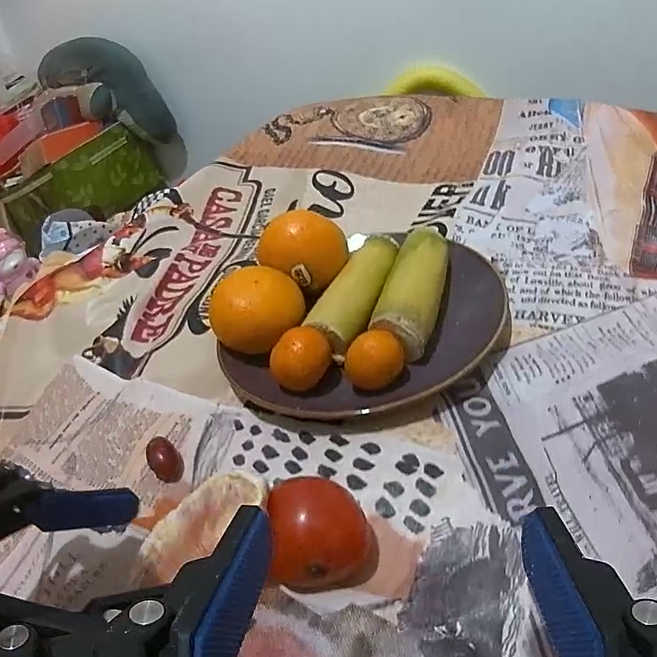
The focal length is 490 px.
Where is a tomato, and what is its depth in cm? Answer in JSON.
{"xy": [323, 535], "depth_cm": 18.8}
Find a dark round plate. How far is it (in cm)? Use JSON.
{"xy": [471, 326], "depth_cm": 29.9}
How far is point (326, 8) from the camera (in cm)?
102.8
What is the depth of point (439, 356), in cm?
29.2
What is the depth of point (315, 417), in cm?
25.8
